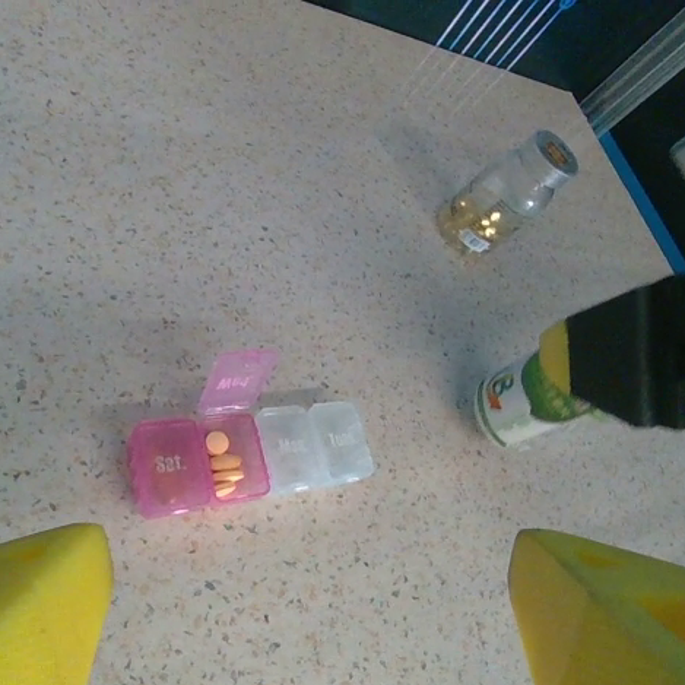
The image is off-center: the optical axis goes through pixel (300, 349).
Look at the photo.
> Compute the position of the blue edge strip relative to the camera in cm. Axis convention: x right, y down, z forward.
41.6, -17.1, 67.9
> Estimate the offset from the camera to the bottle in cm, expressed along x right, y down, z forward.
11.9, 3.3, 32.3
> Tell me the x, y and z of the amber vial as seen from the camera, in cm, with x right, y down, z forward.
13.8, -10.2, 39.4
